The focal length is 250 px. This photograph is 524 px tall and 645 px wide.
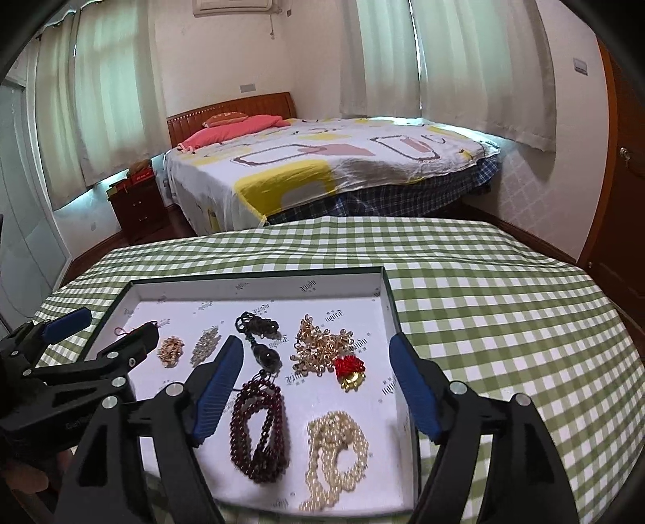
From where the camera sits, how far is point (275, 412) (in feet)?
0.512

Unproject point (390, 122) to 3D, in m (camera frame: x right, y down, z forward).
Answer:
(0.505, -1.037, 1.370)

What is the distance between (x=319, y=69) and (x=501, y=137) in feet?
5.802

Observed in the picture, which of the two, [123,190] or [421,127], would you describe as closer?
[421,127]

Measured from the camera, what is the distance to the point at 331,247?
37.7cm

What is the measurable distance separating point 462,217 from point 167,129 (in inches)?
98.67

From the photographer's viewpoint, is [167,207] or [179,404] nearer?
[179,404]

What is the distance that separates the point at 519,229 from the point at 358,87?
61.37 inches

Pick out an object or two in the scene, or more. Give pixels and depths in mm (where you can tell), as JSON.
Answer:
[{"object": "white-lined box", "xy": [258, 288], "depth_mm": 262}, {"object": "green checked tablecloth", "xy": [504, 323], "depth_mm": 202}, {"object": "dark pendant cord", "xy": [263, 325]}, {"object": "pearl strand", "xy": [337, 456]}, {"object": "red-gold charm", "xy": [350, 371], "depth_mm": 182}]

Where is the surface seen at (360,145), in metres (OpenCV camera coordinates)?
(0.144, -0.424, 0.709)

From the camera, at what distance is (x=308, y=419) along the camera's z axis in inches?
6.36

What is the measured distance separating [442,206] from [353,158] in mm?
555

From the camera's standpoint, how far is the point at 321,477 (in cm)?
12.3

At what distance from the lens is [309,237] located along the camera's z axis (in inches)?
15.93

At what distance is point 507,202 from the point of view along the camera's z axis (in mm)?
1112

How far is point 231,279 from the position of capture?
0.260 meters

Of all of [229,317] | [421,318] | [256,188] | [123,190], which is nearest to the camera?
[421,318]

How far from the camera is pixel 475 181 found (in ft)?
3.162
